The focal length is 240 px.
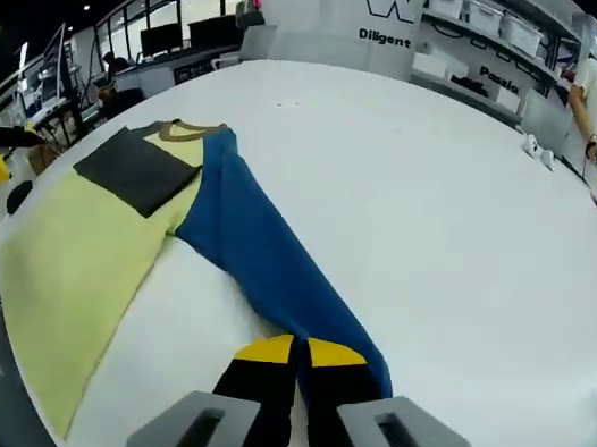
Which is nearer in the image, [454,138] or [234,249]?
[234,249]

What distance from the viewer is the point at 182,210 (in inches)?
8.65

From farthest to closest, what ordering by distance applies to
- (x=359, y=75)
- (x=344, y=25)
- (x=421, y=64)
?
(x=344, y=25)
(x=421, y=64)
(x=359, y=75)

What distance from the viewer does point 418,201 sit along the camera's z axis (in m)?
0.247

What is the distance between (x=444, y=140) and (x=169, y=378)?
523 millimetres

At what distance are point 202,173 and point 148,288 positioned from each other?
150 mm

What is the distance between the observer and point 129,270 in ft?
0.567

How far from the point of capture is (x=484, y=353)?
0.128m

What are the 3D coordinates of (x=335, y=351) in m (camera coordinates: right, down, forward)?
(0.016, 0.053, 0.089)

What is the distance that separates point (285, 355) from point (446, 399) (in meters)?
0.132

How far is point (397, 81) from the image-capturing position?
0.733 metres

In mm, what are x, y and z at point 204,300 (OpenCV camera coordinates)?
(-70, 57, 163)

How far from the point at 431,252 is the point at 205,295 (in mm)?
199

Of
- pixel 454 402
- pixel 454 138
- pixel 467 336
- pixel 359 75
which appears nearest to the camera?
pixel 454 402

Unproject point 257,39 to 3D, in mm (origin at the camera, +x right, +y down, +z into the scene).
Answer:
(-377, -1726, 1724)

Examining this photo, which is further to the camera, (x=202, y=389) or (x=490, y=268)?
(x=490, y=268)

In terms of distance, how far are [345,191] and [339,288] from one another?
0.380 feet

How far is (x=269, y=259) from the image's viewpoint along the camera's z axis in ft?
0.590

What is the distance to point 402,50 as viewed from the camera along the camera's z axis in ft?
5.813

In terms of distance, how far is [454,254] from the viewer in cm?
19.7

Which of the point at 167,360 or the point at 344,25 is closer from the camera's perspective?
the point at 167,360

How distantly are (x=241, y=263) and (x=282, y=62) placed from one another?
975 millimetres

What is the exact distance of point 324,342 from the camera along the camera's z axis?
9.6cm
